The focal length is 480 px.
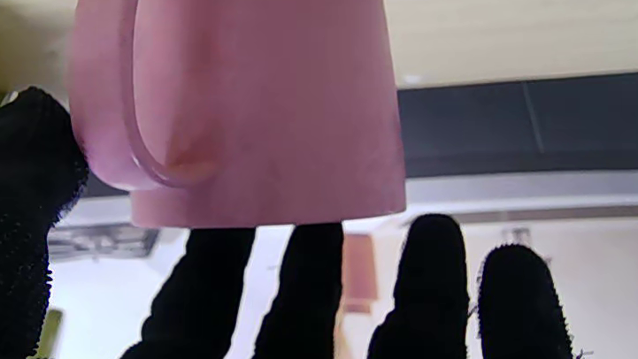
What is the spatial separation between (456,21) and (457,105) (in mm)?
249

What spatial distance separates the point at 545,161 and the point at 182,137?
1.606 feet

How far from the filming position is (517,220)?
0.507 meters

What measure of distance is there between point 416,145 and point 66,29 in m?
0.372

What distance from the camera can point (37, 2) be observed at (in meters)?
0.185

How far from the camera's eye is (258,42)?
0.328 feet

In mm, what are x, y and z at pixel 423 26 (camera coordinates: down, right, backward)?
(-84, 56, -272)

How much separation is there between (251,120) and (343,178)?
0.88 inches

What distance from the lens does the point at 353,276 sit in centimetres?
54.4

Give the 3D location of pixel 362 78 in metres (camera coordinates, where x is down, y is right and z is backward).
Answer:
(-0.023, 0.009, -0.110)

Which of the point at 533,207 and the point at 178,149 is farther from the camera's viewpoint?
the point at 533,207

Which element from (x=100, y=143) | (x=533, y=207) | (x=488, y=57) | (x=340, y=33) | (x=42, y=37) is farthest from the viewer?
(x=533, y=207)

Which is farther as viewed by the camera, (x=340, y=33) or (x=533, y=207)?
(x=533, y=207)

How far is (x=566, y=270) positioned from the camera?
0.508m

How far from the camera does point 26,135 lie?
81 mm

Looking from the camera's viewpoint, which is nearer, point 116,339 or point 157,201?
point 157,201

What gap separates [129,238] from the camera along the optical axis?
1.873ft

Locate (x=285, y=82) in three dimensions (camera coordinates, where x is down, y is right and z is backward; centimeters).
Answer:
(-2.0, -0.7, -10.1)

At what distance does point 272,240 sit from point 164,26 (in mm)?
469

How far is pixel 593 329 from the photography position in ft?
1.657

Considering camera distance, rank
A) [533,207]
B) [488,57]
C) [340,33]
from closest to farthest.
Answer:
[340,33], [488,57], [533,207]

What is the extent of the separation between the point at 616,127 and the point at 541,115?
8.6 cm

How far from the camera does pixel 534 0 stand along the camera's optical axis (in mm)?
246
